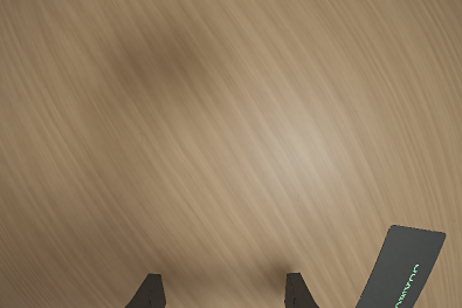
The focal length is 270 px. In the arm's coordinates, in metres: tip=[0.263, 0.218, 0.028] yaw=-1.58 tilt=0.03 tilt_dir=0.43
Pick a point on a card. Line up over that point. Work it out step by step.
Card: pixel (395, 279)
Spot straight below the gripper: (224, 282)
Gap right in the image ~ 0.113 m
Gap up in the image ~ -0.008 m
Image right, in the arm's axes = (cos(yaw), sin(yaw)) = (cos(-1.58), sin(-1.58)) = (-0.009, -1.000)
Image up, in the arm's axes = (-sin(yaw), cos(yaw)) = (1.000, -0.009)
Move = gap right * image right + gap up * image up = 0.113 * (-0.009, -1.000) + (-0.008) * (1.000, -0.009) = (-0.009, -0.113) m
Goal = tip + move = (0.263, 0.218) + (-0.009, -0.113) = (0.254, 0.105) m
Distance to move = sqrt((-0.009)**2 + (-0.113)**2) = 0.113 m
Lined up to begin with (within 0.02 m)? 0.113 >= 0.02, so no
